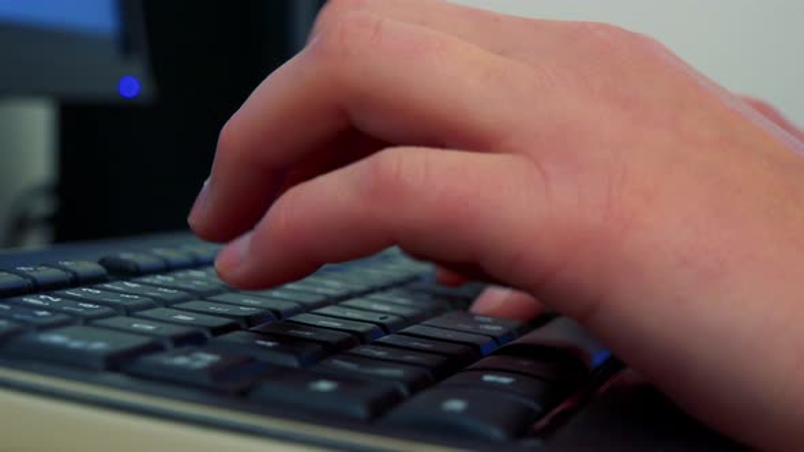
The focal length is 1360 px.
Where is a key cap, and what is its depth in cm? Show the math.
Position in the image: (465, 414)
Edges: (391, 411), (536, 417)
Apparent size = √((536 − 391)² + (417 − 411)²) = 145 px
Real size ≈ 2.0 cm
Depth = focal length × real size / apparent size = 1360 × 2.0 / 145 = 18.8 cm
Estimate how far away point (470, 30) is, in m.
0.251
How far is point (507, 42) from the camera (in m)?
0.247
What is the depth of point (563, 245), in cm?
21.1
